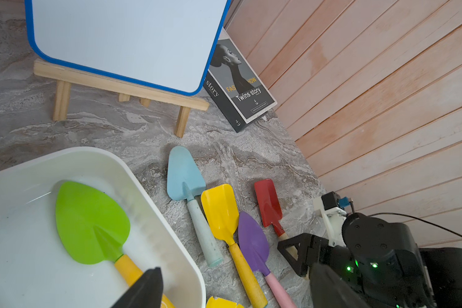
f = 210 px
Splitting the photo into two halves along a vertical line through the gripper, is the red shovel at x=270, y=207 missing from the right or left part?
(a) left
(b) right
a
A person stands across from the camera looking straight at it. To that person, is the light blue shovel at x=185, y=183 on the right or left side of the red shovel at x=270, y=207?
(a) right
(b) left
a
